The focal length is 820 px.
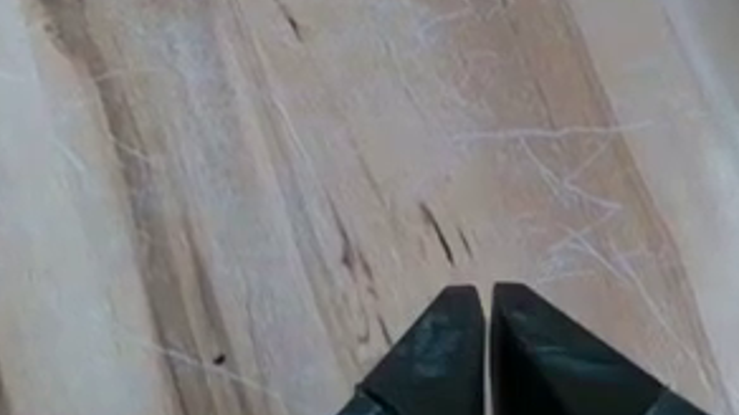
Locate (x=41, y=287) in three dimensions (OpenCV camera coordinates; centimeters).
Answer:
(-5.7, 1.4, 14.6)

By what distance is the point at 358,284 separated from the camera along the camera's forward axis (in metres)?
0.171

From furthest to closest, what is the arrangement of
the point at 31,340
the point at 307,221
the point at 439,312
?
the point at 307,221 > the point at 31,340 > the point at 439,312

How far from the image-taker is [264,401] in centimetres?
15.6

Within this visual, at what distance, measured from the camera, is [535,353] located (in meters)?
0.086

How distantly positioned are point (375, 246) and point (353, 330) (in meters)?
0.019

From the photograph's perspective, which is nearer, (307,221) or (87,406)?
(87,406)

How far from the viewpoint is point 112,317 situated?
149 millimetres

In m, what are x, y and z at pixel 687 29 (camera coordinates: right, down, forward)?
(0.096, -0.054, 0.240)

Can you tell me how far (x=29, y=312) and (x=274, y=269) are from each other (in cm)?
4.5

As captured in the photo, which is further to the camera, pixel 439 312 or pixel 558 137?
pixel 558 137

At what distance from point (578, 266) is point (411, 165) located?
0.049m

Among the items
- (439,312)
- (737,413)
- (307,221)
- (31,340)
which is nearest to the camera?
(439,312)

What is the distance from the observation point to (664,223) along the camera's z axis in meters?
0.212

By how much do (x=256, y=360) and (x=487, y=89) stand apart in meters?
0.088

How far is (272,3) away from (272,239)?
5.4cm

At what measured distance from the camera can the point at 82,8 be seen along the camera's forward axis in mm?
164

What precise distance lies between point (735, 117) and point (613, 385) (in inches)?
7.47

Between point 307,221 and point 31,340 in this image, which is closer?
point 31,340

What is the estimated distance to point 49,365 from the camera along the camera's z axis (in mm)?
143

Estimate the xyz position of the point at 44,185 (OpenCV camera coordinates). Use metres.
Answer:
(-0.059, -0.004, 0.151)

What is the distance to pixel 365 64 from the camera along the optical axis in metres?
0.188

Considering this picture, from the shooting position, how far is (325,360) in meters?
0.163
